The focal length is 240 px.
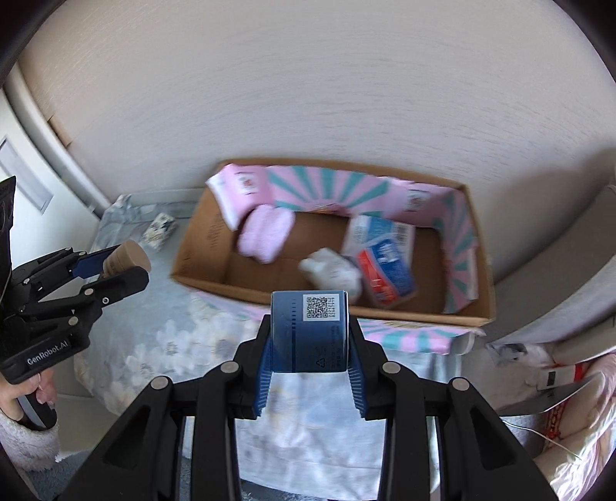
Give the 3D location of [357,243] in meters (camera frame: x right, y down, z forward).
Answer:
(0.066, -0.021, 0.289)

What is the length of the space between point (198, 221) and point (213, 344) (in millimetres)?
156

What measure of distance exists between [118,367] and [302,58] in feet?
1.62

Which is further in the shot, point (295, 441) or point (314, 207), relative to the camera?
point (314, 207)

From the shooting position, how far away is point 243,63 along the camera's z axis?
17.0 centimetres

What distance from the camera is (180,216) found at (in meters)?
0.37

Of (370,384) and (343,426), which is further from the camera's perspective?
(343,426)

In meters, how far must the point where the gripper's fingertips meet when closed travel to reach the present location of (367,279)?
0.15

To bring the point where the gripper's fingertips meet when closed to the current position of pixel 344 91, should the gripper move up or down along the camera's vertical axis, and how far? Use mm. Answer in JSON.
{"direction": "up", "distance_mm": 207}

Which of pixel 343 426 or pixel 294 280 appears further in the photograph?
pixel 294 280

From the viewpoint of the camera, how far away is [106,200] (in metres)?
0.38

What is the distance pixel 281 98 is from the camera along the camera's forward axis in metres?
0.21

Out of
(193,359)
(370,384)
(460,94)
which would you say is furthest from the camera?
(193,359)

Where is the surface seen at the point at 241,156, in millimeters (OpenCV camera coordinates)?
(-85, -140, 291)

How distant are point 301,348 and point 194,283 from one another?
157mm

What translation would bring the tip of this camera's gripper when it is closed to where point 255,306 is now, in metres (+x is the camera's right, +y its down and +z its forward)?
(-0.045, 0.004, 0.074)

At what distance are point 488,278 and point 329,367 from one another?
190 millimetres

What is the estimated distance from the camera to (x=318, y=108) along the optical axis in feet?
0.71

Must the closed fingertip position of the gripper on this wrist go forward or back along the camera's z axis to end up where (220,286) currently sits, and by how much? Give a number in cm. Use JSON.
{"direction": "forward", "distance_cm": 8.0}

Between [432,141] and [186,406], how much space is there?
0.31 meters

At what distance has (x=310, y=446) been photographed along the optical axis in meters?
0.21

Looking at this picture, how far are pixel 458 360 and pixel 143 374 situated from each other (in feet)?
1.43

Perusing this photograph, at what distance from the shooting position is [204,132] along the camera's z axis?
257 millimetres

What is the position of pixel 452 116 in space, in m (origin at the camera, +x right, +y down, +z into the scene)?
(0.162, -0.157, 0.185)

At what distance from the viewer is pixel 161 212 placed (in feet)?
1.25

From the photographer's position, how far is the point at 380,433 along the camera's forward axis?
0.20 m

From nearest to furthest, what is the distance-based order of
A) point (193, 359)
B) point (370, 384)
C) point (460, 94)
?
point (370, 384)
point (460, 94)
point (193, 359)
